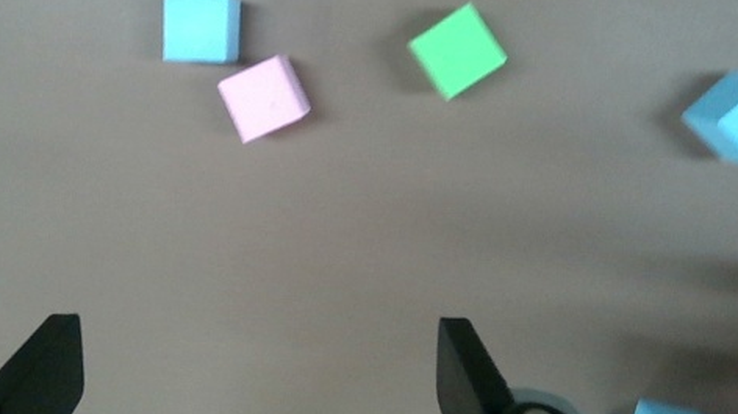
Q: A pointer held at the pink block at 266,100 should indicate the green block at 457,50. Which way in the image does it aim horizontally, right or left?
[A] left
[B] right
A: [B] right
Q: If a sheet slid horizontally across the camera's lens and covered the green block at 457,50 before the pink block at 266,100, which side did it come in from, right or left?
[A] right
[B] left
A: [A] right
